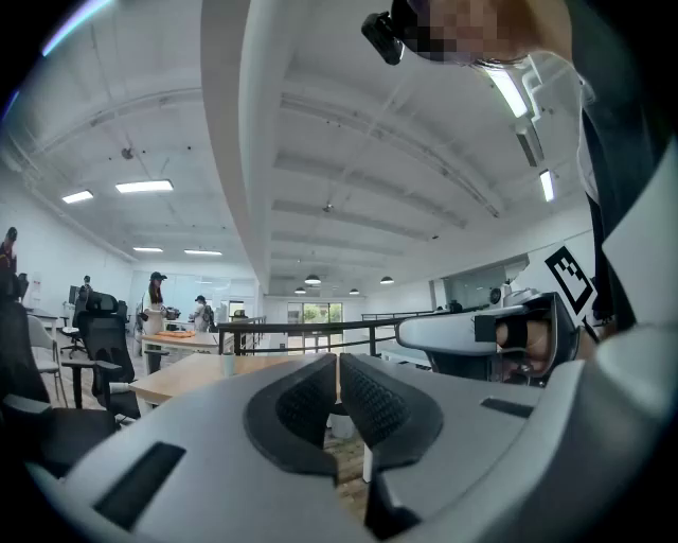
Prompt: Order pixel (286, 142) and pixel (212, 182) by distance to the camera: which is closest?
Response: Pixel (286, 142)

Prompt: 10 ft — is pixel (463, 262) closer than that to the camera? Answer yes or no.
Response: No

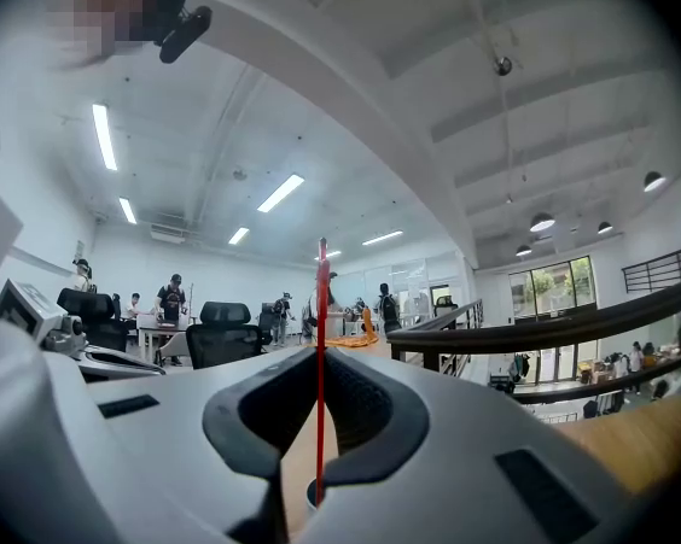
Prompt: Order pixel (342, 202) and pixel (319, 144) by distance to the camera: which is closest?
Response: Pixel (319, 144)

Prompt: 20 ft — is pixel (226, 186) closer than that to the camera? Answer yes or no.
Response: Yes

